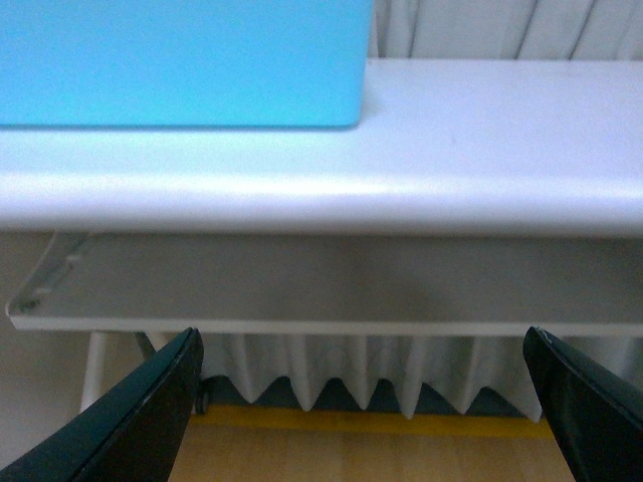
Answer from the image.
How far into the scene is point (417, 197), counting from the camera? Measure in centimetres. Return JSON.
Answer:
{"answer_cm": 19.5}
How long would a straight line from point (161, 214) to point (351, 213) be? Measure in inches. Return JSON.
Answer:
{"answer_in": 3.6}
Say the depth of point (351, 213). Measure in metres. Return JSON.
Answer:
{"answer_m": 0.196}
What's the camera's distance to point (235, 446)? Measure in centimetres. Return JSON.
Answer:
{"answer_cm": 85.4}
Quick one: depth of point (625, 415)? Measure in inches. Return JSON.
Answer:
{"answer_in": 2.8}
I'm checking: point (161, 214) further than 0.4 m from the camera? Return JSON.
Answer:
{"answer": false}
